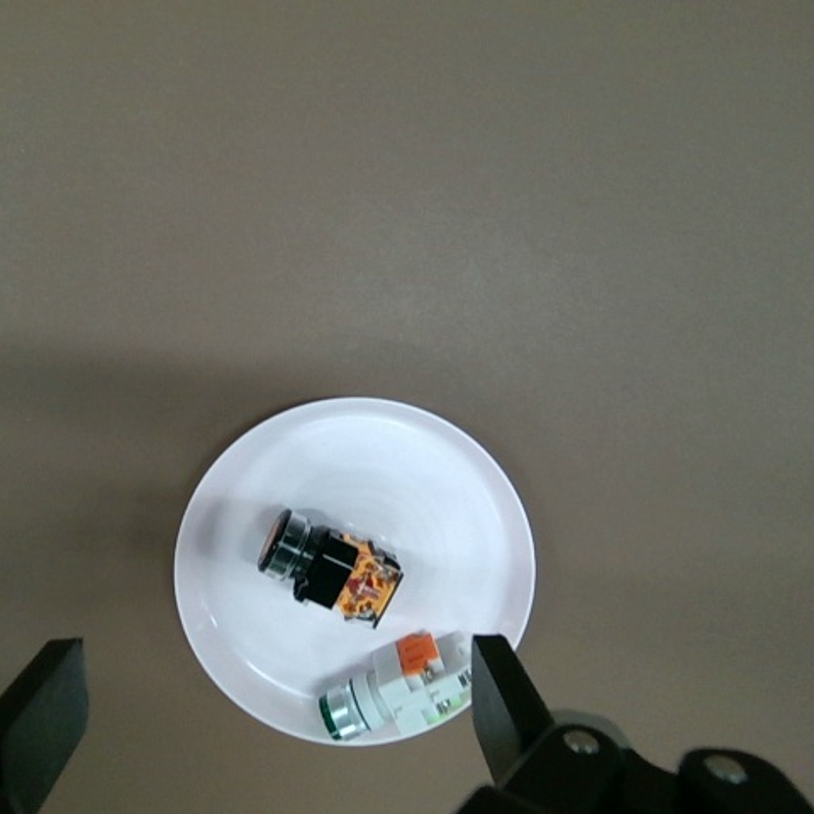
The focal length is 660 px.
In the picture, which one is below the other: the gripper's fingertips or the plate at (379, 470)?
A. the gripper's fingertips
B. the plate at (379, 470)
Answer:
A
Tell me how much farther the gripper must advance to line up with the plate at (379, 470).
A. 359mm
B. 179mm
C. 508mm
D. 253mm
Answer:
B
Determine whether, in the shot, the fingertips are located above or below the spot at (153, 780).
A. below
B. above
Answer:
B
